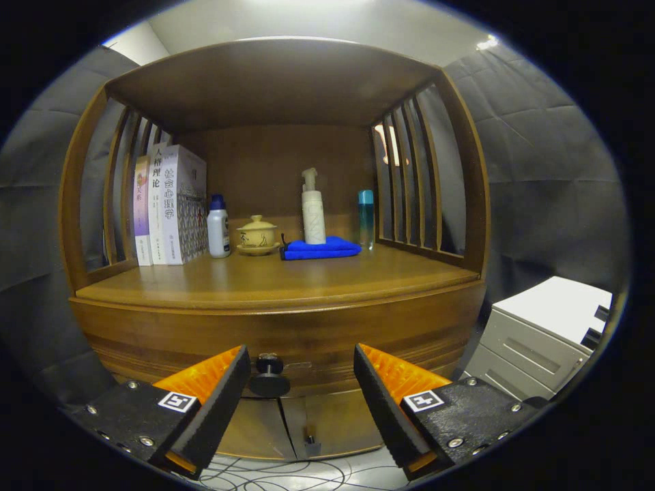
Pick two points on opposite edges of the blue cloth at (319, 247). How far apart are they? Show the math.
Real span ≈ 13.4 cm
Edges: (281, 250), (358, 245)
Apparent span = sqrt((358 - 281)^2 + (250 - 245)^2) = 77 px
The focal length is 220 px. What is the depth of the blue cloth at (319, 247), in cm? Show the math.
Depth = focal length * real span / apparent span = 220 * 13.4 / 77 = 38.3 cm
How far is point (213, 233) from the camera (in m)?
0.39
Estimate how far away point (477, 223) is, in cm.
21.5
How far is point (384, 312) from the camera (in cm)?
20.1
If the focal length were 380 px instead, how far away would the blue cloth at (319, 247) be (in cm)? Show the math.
Depth = focal length * real span / apparent span = 380 * 13.4 / 77 = 66.1 cm
